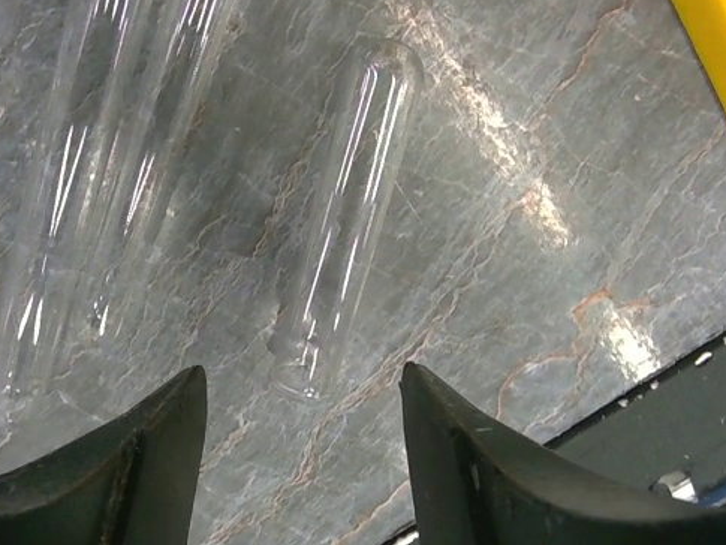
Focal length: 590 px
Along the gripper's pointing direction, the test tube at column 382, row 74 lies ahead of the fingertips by 6.8 centimetres.
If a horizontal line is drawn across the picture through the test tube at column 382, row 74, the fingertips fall below it.
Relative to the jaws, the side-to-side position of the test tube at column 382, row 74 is 2.1 centimetres to the right.
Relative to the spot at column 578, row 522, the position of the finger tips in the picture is higher.
